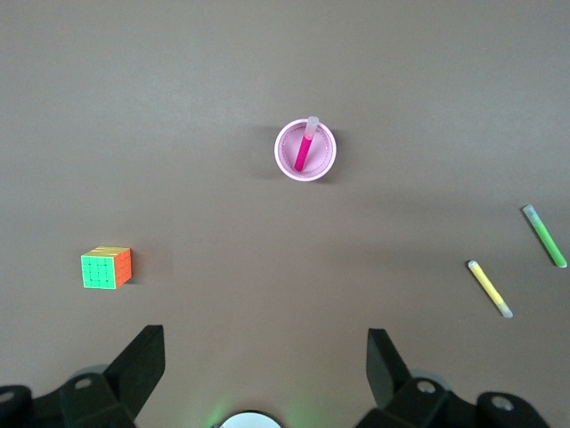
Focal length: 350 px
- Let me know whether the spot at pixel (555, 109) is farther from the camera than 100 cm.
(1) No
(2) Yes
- 1
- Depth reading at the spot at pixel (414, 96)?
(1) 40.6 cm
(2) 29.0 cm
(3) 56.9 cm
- 3
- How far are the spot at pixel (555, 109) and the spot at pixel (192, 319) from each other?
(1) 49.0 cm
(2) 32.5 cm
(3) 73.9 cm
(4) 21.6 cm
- 3
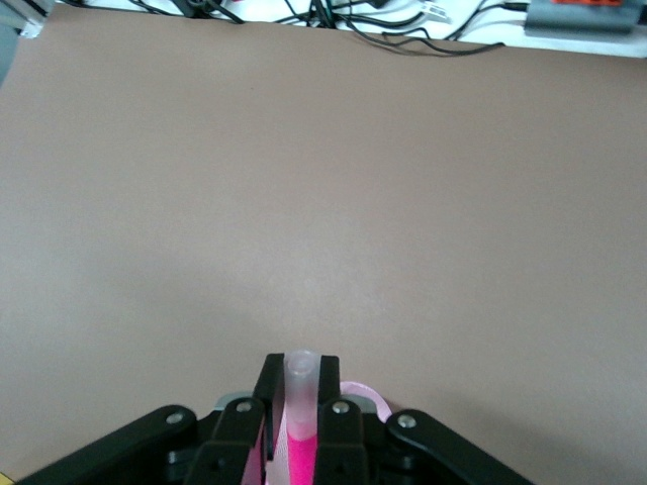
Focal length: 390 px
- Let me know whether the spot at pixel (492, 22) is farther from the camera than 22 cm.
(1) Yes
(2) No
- 1
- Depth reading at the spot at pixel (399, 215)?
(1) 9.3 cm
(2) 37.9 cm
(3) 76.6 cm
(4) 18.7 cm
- 2
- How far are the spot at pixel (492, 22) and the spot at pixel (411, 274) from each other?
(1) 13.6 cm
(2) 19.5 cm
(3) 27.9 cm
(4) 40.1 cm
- 3
